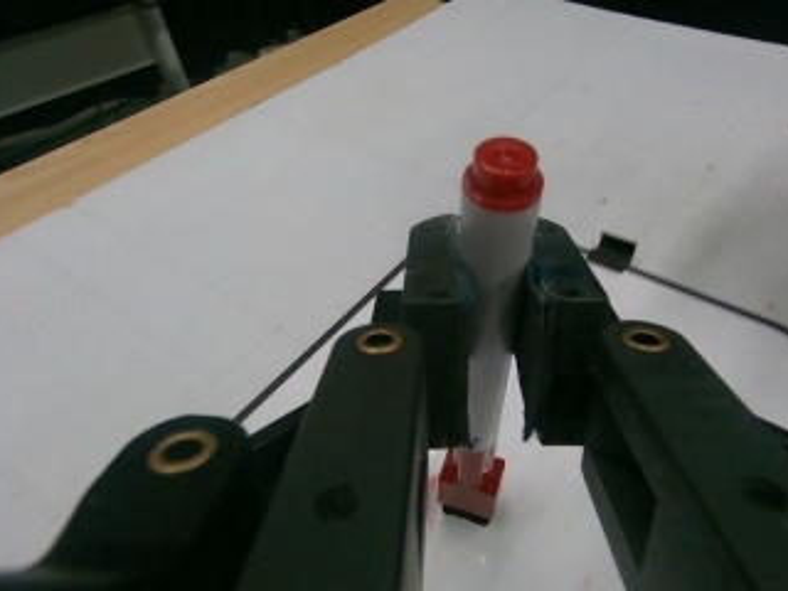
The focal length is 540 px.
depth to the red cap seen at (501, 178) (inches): 3.2
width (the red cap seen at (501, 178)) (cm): 1.2
